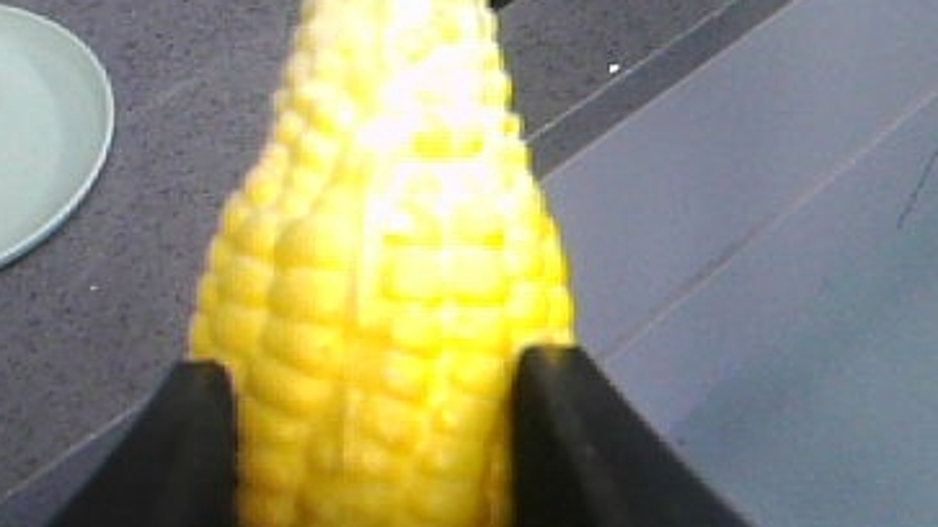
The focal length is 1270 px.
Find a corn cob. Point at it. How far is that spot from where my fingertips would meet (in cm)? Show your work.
Where the fingertips would meet: at (374, 437), depth ≈ 12.0 cm
Corn cob: at (386, 269), depth ≈ 11.2 cm
Forward = object depth − fingertip depth = 11.2 − 12.0 = -0.8 cm
Right of the fingertips ≈ 0.1 cm
Down from the fingertips ≈ -1.7 cm
Straight-line distance = √(forward² + right² + down²) = √((-0.8)² + 0.1² + (-1.7)²) = 1.9 cm
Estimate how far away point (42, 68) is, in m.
0.711
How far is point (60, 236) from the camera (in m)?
0.646
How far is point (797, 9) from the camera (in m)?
0.854
